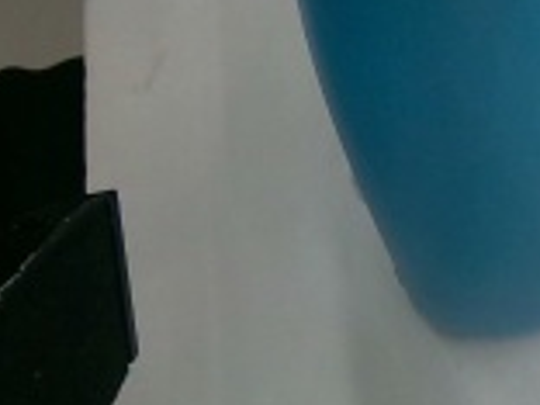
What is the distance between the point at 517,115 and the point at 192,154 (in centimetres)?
13.7

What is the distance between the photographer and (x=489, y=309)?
15.8 centimetres

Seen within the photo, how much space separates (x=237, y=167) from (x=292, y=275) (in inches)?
1.57

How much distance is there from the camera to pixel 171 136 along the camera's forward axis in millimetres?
238

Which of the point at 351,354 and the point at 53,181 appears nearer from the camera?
the point at 351,354

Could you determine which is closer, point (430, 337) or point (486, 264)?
point (486, 264)

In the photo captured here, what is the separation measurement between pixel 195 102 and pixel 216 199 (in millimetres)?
37

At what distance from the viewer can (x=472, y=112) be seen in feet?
0.350

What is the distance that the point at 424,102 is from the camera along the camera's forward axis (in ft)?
0.348

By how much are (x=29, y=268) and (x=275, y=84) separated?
163mm

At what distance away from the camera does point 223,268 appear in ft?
0.691

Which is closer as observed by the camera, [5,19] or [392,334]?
[392,334]

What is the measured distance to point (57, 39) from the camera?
126.7 cm

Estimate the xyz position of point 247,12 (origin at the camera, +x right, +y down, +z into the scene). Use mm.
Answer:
(-7, -63, 252)

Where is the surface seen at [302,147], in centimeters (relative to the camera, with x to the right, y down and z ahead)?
(1.0, -1.6, 22.0)

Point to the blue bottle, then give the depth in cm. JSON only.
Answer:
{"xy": [448, 57], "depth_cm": 9.9}

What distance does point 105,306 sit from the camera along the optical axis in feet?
0.317

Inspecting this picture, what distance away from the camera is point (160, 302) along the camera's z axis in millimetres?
212
